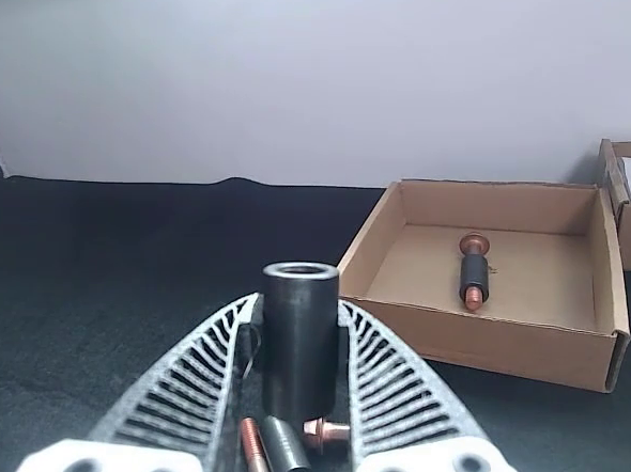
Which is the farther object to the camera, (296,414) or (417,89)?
(417,89)

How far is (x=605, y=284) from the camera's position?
0.278 m

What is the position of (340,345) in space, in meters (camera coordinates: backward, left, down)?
(-0.124, -0.006, 0.028)

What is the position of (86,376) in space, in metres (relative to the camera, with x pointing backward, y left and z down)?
(-0.337, 0.159, 0.097)

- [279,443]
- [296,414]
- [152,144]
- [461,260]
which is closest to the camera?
[296,414]

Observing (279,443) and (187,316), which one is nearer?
(279,443)

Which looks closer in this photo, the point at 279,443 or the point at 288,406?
the point at 288,406

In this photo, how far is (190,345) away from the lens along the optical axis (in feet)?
0.347

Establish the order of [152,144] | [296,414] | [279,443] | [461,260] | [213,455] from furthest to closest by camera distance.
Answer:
1. [152,144]
2. [461,260]
3. [279,443]
4. [296,414]
5. [213,455]

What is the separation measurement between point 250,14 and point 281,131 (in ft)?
0.391

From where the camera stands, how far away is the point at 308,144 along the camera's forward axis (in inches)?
20.64

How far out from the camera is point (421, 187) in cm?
41.0

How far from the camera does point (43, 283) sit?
1.529 ft

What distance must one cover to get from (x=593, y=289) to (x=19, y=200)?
28.73 inches

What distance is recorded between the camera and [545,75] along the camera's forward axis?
0.402 metres

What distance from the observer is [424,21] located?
41.7cm

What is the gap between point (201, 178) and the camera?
0.610 m

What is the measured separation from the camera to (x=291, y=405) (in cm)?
12.2

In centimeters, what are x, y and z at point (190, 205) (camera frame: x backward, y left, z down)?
(-57.0, 14.6, -3.6)

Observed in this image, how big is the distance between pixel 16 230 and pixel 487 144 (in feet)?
1.827

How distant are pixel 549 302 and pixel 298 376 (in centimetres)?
24.1

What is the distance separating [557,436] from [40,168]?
0.752 metres

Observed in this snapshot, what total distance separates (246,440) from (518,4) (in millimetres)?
370
